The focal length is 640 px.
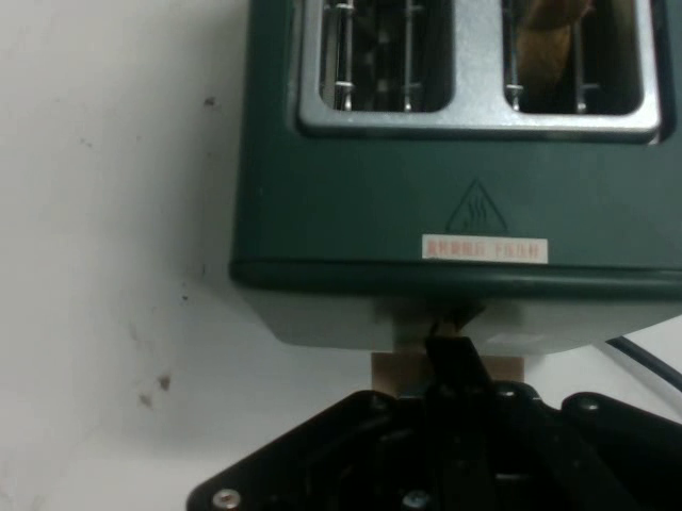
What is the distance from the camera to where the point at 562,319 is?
0.621 feet

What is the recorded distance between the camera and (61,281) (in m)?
0.32

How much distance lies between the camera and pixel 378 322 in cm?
21.1

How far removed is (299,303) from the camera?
0.18 metres

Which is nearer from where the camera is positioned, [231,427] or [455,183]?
[455,183]

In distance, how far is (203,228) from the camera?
32.9 centimetres

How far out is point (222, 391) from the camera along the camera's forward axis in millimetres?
311

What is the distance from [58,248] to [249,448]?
14.0cm

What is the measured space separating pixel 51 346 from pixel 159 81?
14.8 centimetres

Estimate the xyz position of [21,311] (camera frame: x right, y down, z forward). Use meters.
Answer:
(-0.158, 0.028, 0.321)

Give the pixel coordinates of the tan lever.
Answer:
[395, 373]

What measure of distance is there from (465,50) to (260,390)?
19.9 cm

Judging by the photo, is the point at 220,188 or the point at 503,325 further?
the point at 220,188

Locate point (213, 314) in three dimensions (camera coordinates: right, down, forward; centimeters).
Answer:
(-6.3, 3.0, 31.9)

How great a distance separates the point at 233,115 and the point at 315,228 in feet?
0.66

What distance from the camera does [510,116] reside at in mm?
162

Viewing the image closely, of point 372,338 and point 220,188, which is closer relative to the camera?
point 372,338

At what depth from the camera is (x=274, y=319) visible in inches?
8.62
